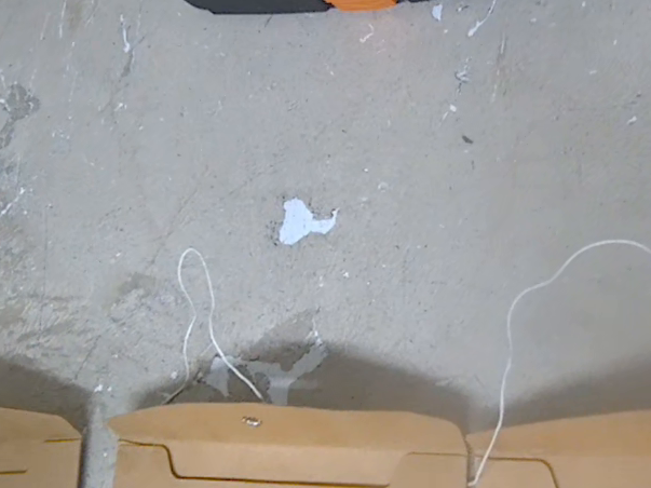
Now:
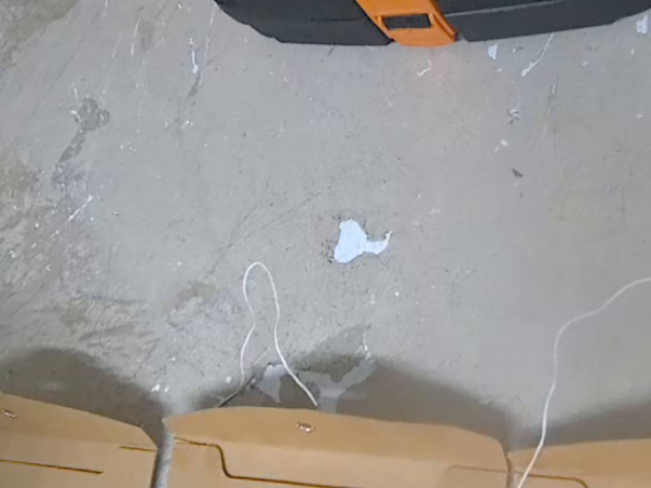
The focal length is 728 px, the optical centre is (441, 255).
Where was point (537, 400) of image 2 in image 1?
[494, 378]
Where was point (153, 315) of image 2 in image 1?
[93, 311]
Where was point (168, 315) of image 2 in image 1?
[109, 311]
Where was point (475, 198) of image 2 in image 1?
[424, 168]
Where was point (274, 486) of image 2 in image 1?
[225, 484]
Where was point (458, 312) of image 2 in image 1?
[410, 290]
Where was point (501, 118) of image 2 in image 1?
[448, 82]
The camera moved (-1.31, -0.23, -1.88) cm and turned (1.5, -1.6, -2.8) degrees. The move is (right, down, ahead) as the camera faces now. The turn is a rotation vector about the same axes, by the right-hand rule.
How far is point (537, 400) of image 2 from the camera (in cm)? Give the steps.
In image 1: (494, 378)
Lens distortion: small, but non-square pixels can throw off triangulation
Depth: about 30.2 cm
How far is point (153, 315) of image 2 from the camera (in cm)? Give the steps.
In image 1: (93, 311)
Lens distortion: small
Without the rotation = (93, 311) rotated by (-1.5, 1.6, 2.8) degrees = (114, 313)
Parallax in x = 114 - 153 = -39 px
Pixels from centre = 114 - 441 = -327 px
Depth = (focal length * move right - pixels from centre * move ahead) / parallax = (728 * (-1.31) - (-327) * (-1.88)) / (-39) = (-953.68 - 614.76) / (-39) = -1568.44 / (-39) = 40.2 cm
